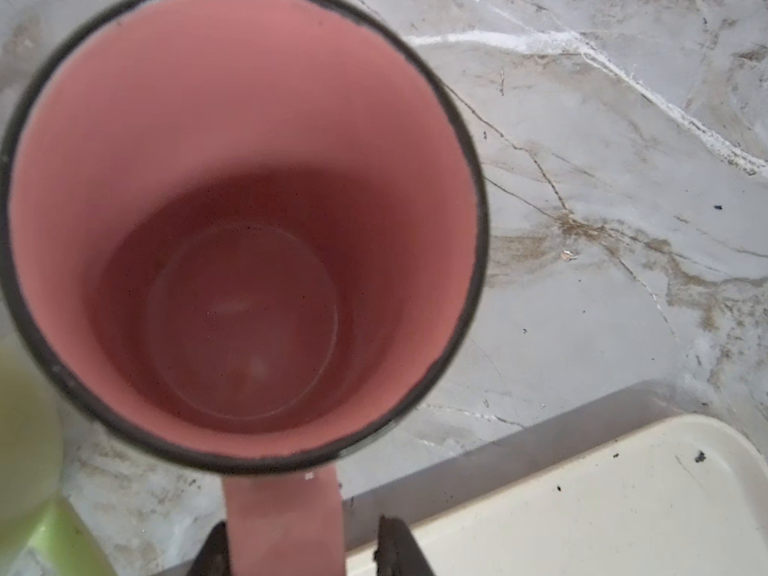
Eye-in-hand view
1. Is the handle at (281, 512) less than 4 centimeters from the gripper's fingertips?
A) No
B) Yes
B) Yes
